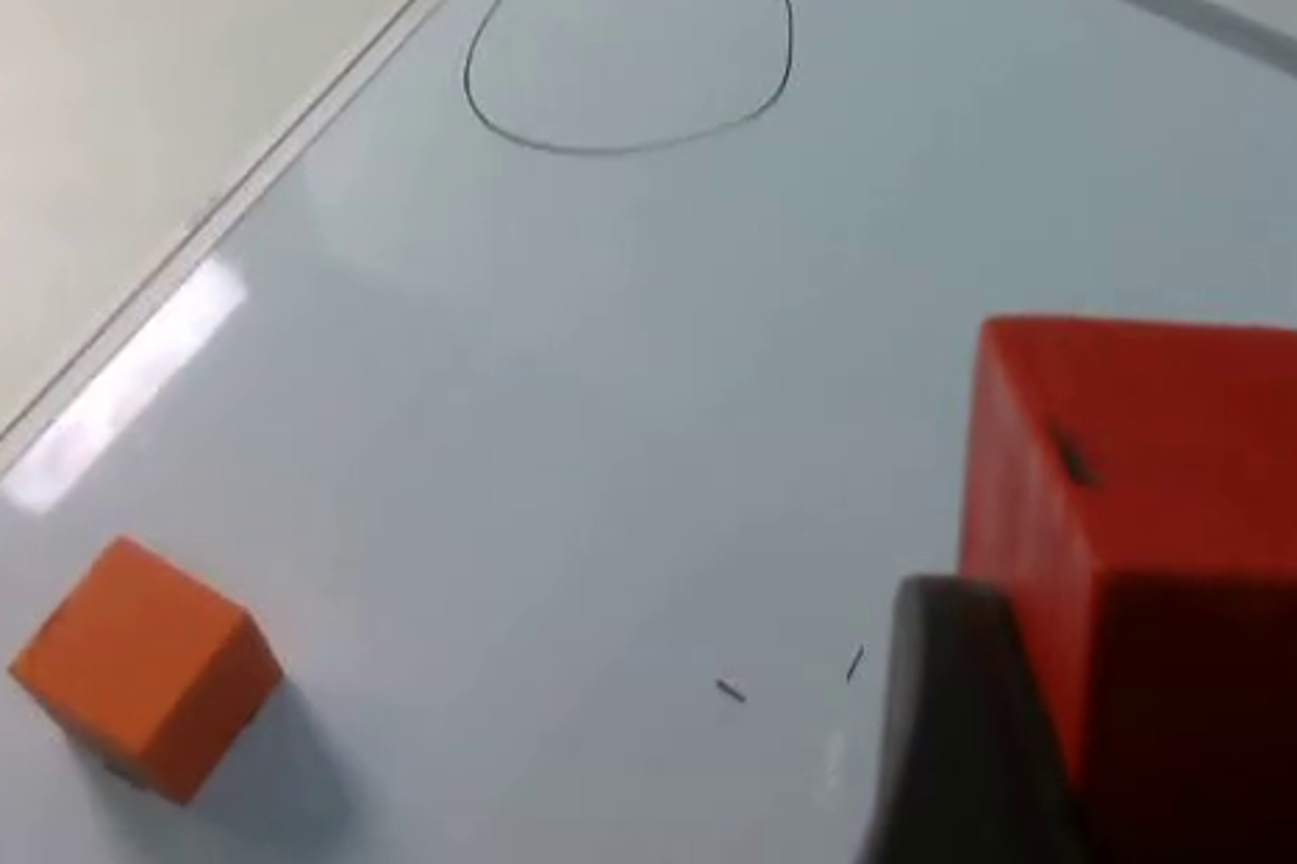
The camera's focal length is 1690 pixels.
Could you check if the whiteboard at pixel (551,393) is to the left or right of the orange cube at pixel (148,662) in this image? right
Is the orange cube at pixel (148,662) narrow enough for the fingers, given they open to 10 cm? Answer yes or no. Yes.
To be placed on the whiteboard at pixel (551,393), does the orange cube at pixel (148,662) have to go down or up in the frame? up
